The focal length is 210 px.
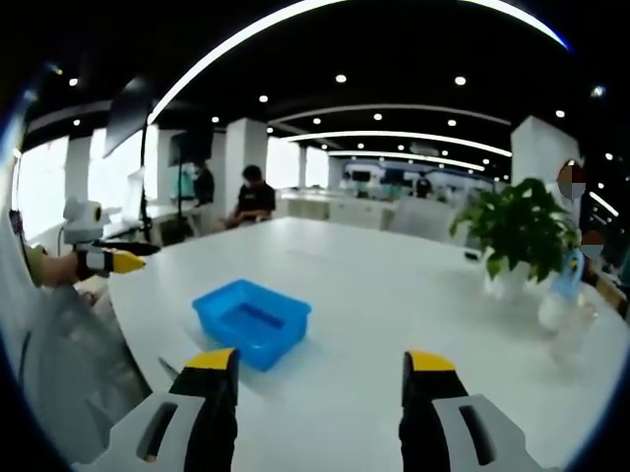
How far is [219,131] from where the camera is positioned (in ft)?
12.154

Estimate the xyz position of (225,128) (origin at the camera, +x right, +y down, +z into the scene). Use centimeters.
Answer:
(-207.8, -275.9, 375.7)

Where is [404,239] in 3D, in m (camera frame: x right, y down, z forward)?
(0.421, -0.057, 0.966)

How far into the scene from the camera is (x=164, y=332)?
0.272m

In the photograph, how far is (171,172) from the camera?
314.5cm

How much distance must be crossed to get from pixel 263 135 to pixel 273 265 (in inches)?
158.00

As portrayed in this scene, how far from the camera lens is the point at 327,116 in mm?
3795

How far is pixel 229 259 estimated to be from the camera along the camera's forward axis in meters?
0.627

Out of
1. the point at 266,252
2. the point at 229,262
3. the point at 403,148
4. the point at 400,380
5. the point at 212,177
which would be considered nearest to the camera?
the point at 400,380

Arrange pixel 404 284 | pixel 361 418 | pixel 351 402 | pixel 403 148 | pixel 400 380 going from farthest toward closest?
1. pixel 403 148
2. pixel 404 284
3. pixel 400 380
4. pixel 351 402
5. pixel 361 418

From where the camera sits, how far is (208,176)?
7.284 ft

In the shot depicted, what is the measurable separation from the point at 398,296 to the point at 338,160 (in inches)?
222.06

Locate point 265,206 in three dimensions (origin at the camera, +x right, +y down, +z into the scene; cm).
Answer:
(-59.3, -49.1, 223.9)

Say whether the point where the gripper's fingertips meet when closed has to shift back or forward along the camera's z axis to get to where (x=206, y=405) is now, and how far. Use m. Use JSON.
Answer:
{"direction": "back", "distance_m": 0.075}

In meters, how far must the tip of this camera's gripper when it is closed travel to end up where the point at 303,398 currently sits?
0.142

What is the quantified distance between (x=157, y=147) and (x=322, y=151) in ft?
13.835

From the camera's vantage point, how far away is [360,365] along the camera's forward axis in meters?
0.261

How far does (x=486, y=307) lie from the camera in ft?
1.242

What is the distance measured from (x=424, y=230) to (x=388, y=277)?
3.773ft

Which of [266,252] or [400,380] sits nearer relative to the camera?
[400,380]

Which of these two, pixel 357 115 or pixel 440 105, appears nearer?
pixel 440 105

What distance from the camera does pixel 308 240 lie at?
863mm

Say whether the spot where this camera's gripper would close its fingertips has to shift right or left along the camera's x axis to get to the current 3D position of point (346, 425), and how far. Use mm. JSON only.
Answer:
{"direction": "right", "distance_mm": 26}

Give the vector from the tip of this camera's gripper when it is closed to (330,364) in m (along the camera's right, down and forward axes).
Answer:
(0.013, 0.099, 0.139)

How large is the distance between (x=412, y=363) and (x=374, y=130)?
535.4cm

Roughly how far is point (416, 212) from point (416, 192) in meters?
3.684

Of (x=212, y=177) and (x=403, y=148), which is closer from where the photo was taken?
(x=212, y=177)
